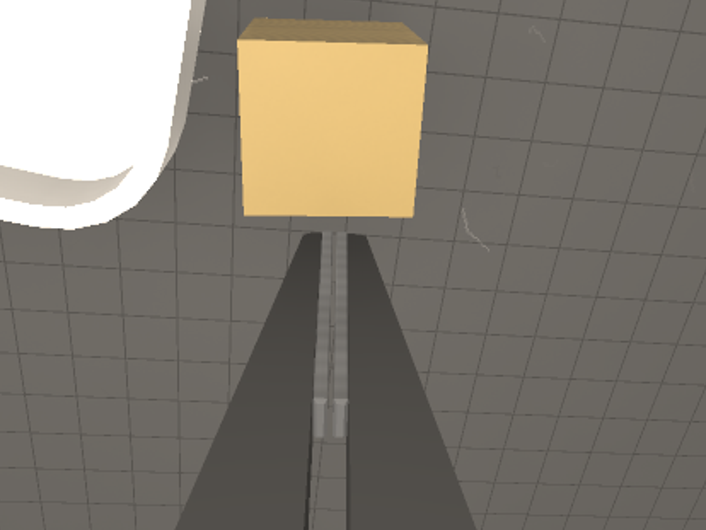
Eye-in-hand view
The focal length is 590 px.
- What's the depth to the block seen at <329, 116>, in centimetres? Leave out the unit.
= 9.8
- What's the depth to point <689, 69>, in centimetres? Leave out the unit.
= 12.9
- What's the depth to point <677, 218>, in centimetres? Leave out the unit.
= 14.8
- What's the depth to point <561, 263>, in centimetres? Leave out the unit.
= 15.2
